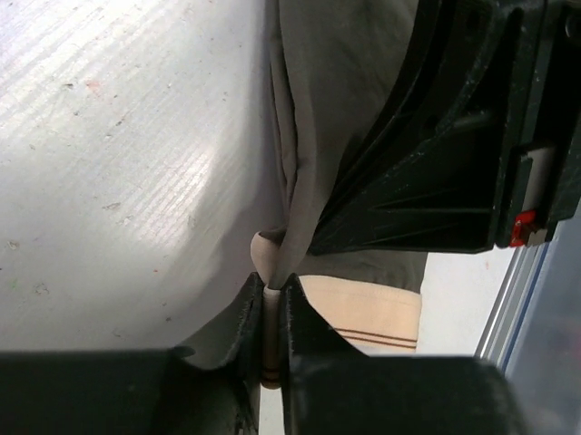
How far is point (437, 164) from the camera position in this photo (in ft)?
0.445

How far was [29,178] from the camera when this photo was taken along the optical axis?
10.8 cm

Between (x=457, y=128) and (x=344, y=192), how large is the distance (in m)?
0.054

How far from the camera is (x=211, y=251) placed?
0.490 feet

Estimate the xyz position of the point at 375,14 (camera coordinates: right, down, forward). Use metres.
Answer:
(0.043, -0.111, 0.189)

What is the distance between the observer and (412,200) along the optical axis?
0.148 m

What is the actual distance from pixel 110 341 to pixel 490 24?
6.24 inches

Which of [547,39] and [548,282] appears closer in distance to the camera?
[547,39]

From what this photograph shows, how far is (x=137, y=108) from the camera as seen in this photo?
0.125 metres

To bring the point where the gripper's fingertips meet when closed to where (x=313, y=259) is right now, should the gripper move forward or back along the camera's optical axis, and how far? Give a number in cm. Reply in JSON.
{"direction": "forward", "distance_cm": 3.1}

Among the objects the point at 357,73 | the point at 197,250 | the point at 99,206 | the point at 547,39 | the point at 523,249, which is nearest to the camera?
the point at 547,39

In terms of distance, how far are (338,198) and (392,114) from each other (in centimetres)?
4.3

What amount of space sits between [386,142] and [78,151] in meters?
0.114

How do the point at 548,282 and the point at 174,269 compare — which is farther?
the point at 548,282

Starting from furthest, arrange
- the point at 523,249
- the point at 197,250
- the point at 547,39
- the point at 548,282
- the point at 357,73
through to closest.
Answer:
the point at 548,282 → the point at 523,249 → the point at 357,73 → the point at 197,250 → the point at 547,39

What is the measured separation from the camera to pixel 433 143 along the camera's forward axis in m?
0.124

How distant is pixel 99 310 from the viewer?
4.87 inches

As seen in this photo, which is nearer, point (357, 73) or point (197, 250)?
point (197, 250)

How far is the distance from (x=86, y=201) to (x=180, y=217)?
33mm

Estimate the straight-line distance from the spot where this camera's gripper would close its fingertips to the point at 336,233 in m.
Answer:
0.036

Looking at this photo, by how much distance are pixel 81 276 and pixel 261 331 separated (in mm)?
64

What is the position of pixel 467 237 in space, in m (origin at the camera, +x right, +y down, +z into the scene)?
(0.073, 0.007, 0.151)

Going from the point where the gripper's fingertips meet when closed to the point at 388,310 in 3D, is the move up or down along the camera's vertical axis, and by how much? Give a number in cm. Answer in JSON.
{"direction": "down", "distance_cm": 2.6}

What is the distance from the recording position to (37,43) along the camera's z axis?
10.6 centimetres

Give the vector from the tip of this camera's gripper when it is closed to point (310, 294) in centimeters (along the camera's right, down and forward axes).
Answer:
(1.5, 1.3, 2.8)

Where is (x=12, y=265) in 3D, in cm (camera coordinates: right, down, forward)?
(-8.7, 1.4, 10.7)

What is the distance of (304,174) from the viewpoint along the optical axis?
0.510 ft
